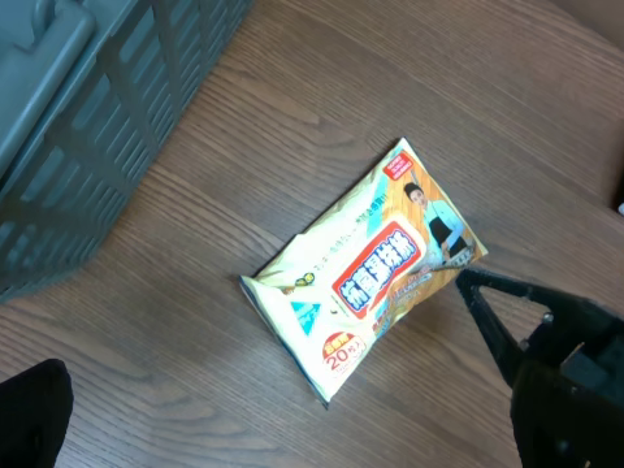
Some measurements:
<question>How much more must the gripper move forward for its fingers to be level with the grey slatted basket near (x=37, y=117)? Tell me briefly.</question>
<answer>Estimated 2.7 in.</answer>
<question>From the jaws, how far left or right is the packet? Tell me briefly.</question>
<answer>I'd say 3.5 in right.</answer>
<question>Estimate the left/right move needed to align the gripper with the grey slatted basket. Tell me briefly.</question>
<answer>Looks like 3.1 in left.</answer>
<question>What's the remaining forward stroke to the packet? Tell me briefly.</question>
<answer>10.3 in in the pointing direction.</answer>
